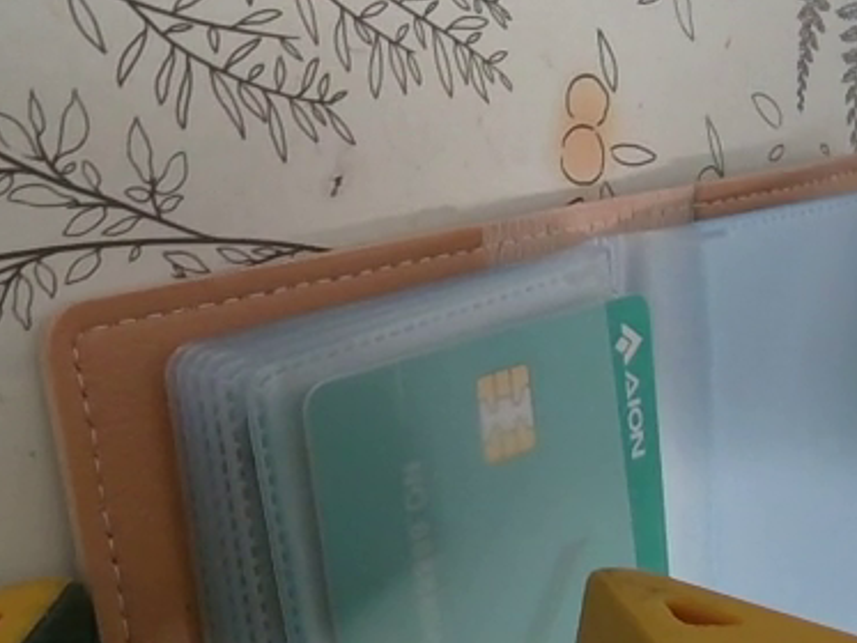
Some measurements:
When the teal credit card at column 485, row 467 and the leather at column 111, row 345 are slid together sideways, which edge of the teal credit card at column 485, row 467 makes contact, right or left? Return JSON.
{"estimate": "left"}
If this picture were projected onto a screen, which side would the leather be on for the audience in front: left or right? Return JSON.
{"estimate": "left"}
